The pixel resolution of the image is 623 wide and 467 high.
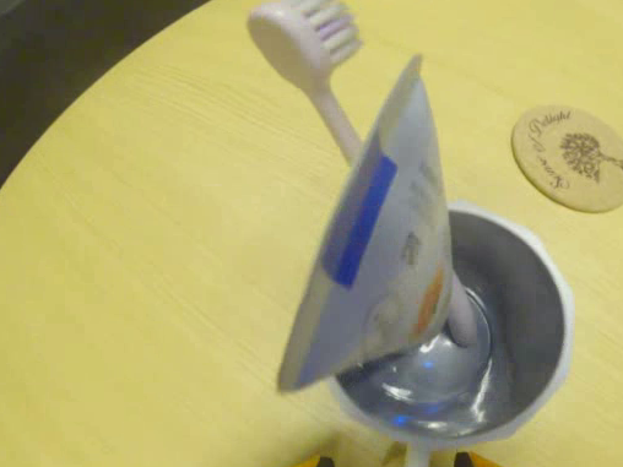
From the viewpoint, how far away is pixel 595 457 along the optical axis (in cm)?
15.5

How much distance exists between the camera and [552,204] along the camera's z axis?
23.2cm

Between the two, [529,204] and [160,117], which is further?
[160,117]

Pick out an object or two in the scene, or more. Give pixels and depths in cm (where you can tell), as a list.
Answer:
- toothbrush [315, 61]
- round wooden coaster [573, 158]: 23.8 cm
- white cup [527, 392]
- toothpaste tube [372, 245]
- pale wooden desktop [129, 258]: 28.8 cm

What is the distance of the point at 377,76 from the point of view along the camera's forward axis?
310 millimetres

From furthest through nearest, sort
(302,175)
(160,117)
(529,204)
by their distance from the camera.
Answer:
(160,117) → (302,175) → (529,204)

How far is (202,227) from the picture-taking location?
0.281m

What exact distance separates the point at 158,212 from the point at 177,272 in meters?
0.062

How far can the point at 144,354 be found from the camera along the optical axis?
0.252 m

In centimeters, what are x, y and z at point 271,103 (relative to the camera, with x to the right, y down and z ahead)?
(-3.8, -12.6, 31.9)

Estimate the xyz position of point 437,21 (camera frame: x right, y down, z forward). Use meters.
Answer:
(0.109, -0.255, 0.335)

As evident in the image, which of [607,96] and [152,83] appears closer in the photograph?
[607,96]

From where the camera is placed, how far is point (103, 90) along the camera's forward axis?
0.411 metres

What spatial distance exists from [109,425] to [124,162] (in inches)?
9.92

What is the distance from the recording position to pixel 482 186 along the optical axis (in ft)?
0.813

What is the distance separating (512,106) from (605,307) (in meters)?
0.191

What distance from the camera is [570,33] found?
30.4 cm

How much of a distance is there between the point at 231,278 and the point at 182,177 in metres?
0.112
